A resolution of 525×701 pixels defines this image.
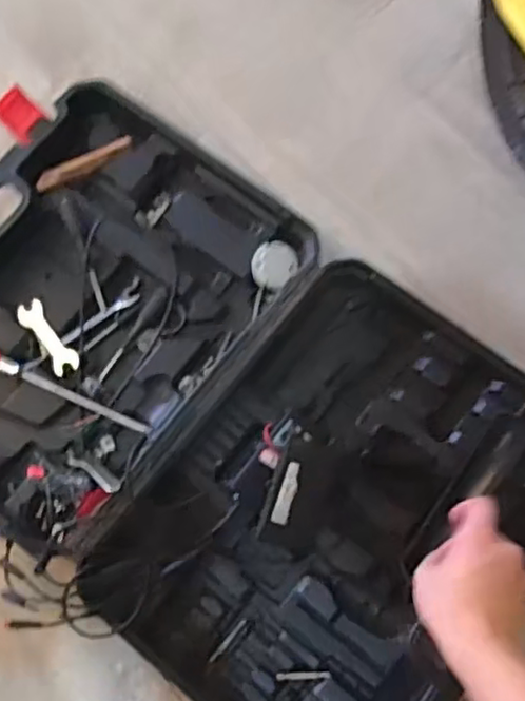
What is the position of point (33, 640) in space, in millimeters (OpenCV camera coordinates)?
(-213, 269, 620)

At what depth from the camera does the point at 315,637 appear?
62.1 centimetres

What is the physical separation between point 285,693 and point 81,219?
49.9cm

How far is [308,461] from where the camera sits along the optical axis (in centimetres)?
64.2

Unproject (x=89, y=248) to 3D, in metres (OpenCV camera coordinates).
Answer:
(-0.177, -0.103, 0.720)

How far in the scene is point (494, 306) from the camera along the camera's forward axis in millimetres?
726

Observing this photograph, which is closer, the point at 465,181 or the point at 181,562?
the point at 181,562

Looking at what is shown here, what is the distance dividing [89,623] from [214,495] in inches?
6.37

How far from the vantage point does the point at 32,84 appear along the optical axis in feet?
2.64

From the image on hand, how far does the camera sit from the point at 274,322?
68.5cm

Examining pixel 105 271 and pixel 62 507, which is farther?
pixel 105 271

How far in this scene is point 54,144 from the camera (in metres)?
0.75

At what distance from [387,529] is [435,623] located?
0.14 m

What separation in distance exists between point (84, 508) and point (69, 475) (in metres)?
0.04

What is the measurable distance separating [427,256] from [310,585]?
361mm

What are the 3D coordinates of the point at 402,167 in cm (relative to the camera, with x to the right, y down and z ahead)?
(15.0, -19.7, 79.6)

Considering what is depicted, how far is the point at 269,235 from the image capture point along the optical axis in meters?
0.73

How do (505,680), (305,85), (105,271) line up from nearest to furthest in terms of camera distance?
(505,680), (105,271), (305,85)

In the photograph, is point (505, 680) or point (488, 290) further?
point (488, 290)

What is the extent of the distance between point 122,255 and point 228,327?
0.430ft

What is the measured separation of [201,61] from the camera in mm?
835

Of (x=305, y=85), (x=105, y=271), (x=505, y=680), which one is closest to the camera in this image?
(x=505, y=680)

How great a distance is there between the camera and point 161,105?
0.80 meters
